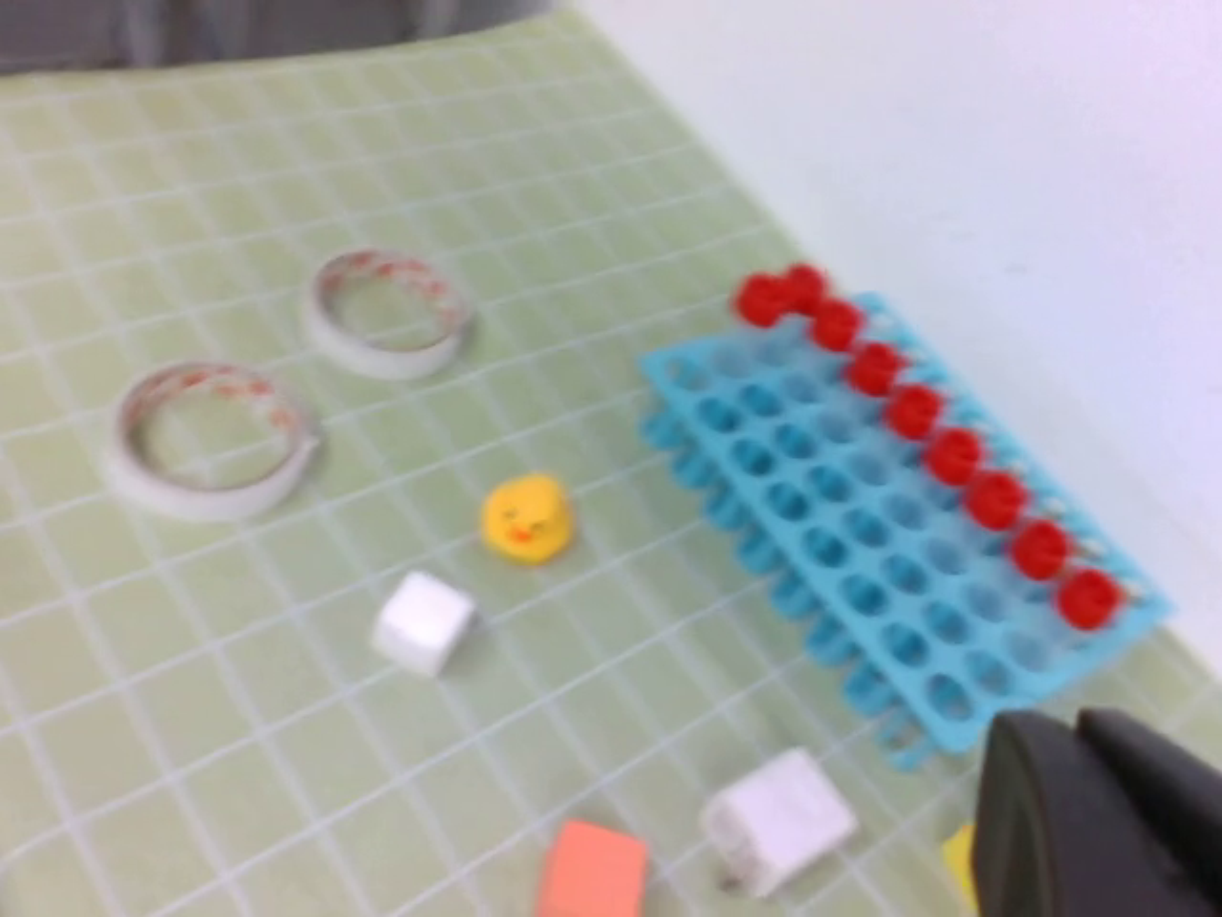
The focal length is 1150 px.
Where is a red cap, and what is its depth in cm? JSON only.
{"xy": [1089, 597], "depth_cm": 55.6}
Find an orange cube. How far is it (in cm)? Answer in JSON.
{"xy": [596, 864], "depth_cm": 46.9}
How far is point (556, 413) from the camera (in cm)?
68.7
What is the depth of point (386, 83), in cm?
85.0
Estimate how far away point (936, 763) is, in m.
0.596
